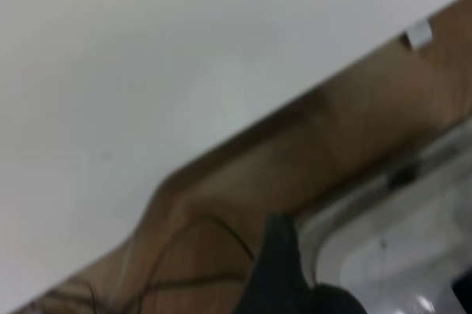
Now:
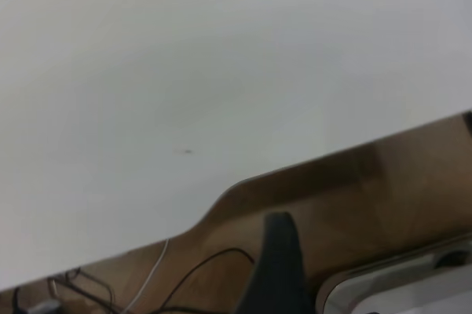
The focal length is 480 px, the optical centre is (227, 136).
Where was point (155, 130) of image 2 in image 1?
[62, 135]
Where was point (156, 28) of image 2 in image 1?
[37, 22]
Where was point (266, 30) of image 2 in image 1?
[159, 2]
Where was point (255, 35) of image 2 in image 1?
[149, 10]
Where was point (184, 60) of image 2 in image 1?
[76, 52]
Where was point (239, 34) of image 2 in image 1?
[131, 12]
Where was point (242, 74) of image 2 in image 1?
[143, 56]
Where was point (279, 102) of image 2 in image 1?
[189, 78]
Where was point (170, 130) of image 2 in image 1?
[77, 132]
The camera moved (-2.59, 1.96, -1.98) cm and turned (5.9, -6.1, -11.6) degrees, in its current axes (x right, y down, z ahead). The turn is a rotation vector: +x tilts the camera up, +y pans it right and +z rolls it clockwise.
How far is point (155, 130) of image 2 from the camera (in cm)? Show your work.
In image 1: (62, 135)
Lens distortion: small
Corrected for the turn = (62, 135) rotated by (-5.9, 6.1, 11.6) degrees = (115, 156)
Parallax in x = 115 - 155 = -40 px
Pixels from centre = 115 - 227 = -112 px
Depth = (focal length * move right - pixels from centre * move ahead) / parallax = (480 * (-2.59) - (-112) * (-1.98)) / (-40) = (-1243.2 - 221.76) / (-40) = -1464.96 / (-40) = 36.6 cm
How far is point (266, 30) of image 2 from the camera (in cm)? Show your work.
In image 1: (159, 2)
Lens distortion: small
Corrected for the turn = (159, 2) rotated by (-5.9, 6.1, 11.6) degrees = (234, 49)
Parallax in x = 234 - 266 = -32 px
Pixels from centre = 234 - 227 = 7 px
Depth = (focal length * move right - pixels from centre * move ahead) / parallax = (480 * (-2.59) - 7 * (-1.98)) / (-32) = (-1243.2 - (-13.86)) / (-32) = -1229.34 / (-32) = 38.4 cm
